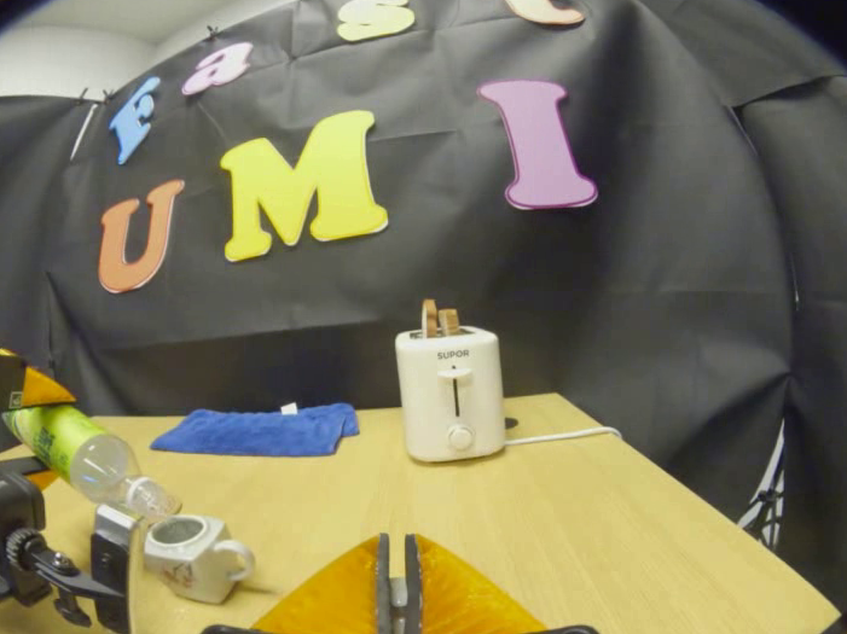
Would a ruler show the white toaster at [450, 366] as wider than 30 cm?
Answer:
no
